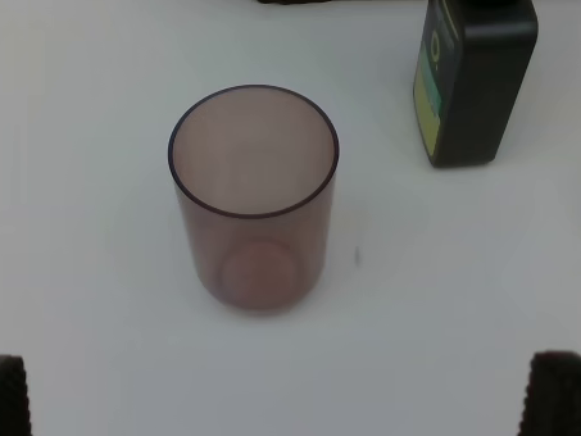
[request] If a person described the mauve cup as being to the left of the dark bottle at (481, 18) here, did they get it right?
[reply] yes
[request] If the image were wrongly displayed as its mirror image, which way would one look from the dark bottle at (481, 18) to find the mauve cup, right or left?
[reply] right
